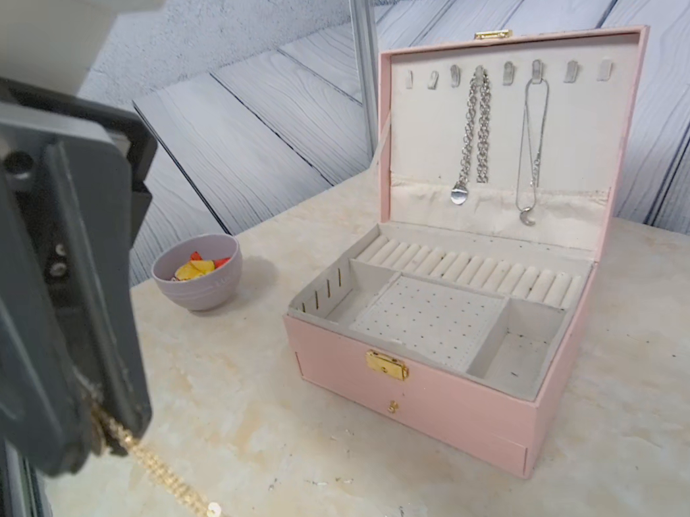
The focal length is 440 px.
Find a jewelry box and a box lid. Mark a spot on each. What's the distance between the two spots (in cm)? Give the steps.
Jewelry box: pixel (438, 324), depth ≈ 35.7 cm
Box lid: pixel (591, 89), depth ≈ 36.1 cm
Difference across the image ≈ 22.0 cm
Depth difference = 36.1 - 35.7 = 0.4 cm
Total distance = √(difference across the image² + depth difference²) = √(22.0² + 0.4²) = 22.0 cm
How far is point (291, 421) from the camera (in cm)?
40.5
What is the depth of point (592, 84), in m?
0.359
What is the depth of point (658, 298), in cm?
43.3
